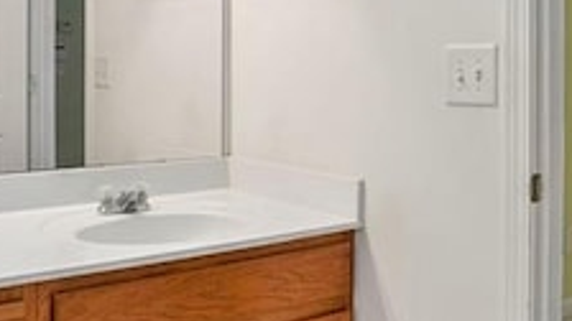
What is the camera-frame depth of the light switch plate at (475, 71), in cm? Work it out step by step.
Edge pixels: (471, 44), (471, 107)
Physical size across the view ~ 13.4 cm
Size in the image = 107 - 44 = 63 px
Focal length ~ 770 px
Depth = focal length * physical size / size in the image = 770 * 13.4 / 63 = 163.8 cm
